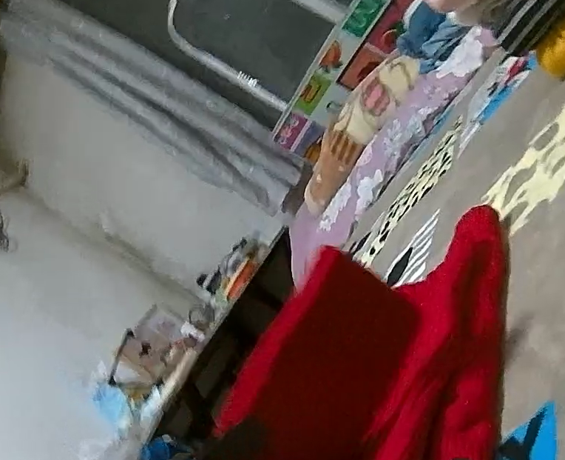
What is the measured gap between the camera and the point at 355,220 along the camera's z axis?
1.54 m

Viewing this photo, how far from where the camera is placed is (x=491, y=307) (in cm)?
28.4

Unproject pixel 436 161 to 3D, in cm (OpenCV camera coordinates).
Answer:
(26.5, -12.6, 93.3)

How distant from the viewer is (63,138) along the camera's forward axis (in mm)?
2480

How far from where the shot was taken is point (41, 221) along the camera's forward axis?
2.62m

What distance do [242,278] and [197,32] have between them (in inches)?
38.26

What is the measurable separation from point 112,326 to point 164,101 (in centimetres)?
100.5

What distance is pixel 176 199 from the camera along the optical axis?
242.0 centimetres

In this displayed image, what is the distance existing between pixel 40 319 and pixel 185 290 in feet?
2.43

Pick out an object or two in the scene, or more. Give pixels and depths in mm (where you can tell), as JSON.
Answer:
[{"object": "cluttered desk", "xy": [210, 310]}, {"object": "red garment", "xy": [402, 370], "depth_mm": 254}]

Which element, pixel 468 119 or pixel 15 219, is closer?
pixel 468 119

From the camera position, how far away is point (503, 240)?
0.36 m

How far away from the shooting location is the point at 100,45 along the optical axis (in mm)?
2106

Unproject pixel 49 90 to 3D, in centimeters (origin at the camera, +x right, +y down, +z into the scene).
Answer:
(-107.8, -68.4, 236.4)

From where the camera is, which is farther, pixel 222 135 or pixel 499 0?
pixel 222 135

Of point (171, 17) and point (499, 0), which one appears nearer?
point (499, 0)

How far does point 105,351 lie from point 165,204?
27.59 inches

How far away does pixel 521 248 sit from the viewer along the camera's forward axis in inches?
12.45
